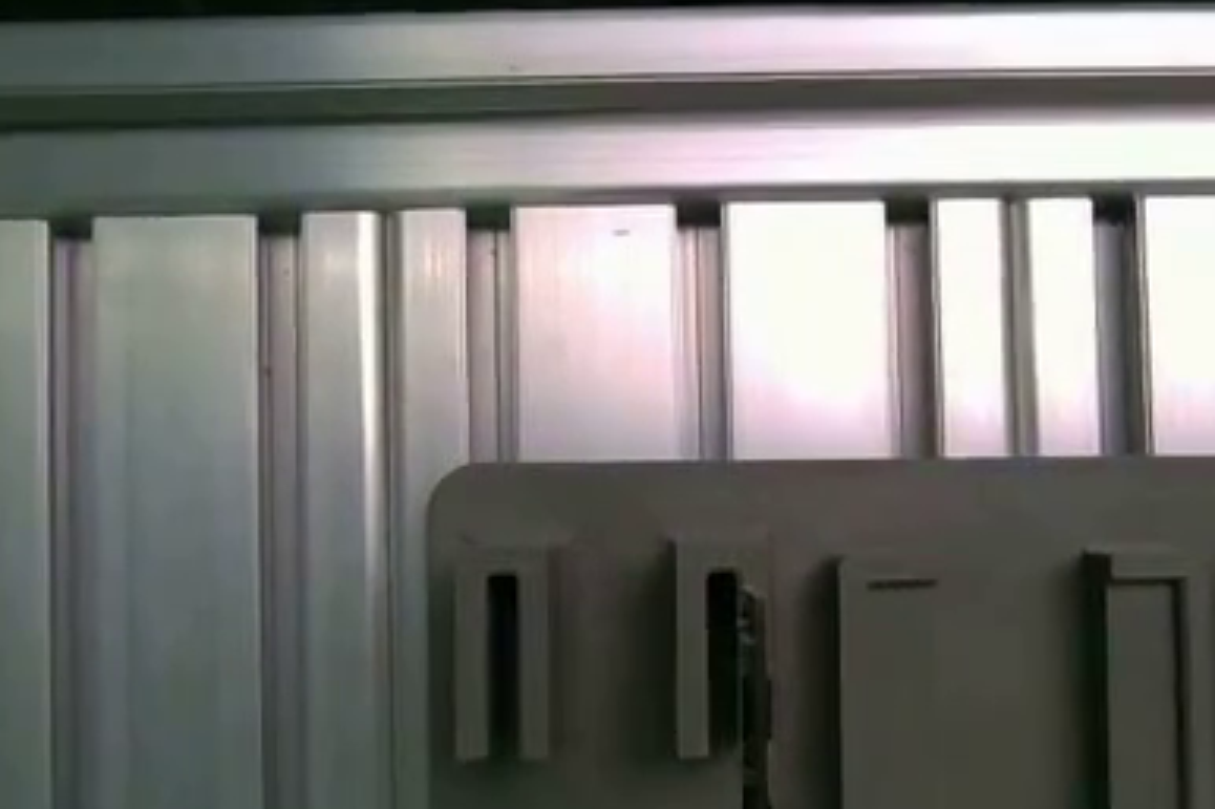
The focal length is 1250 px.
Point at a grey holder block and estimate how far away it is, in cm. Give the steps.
Position in the image: (1147, 596)
Opposite edges: (1099, 720), (1212, 716)
Size in pixels = sqrt((1212 - 1099)^2 + (720 - 716)^2) = 113 px
Physical size ≈ 1.9 cm
Distance from the camera = focal length * physical size / size in pixels = 1250 * 1.9 / 113 = 21.0 cm
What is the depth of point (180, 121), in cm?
23.7
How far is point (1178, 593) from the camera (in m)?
0.219
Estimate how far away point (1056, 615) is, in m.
0.227
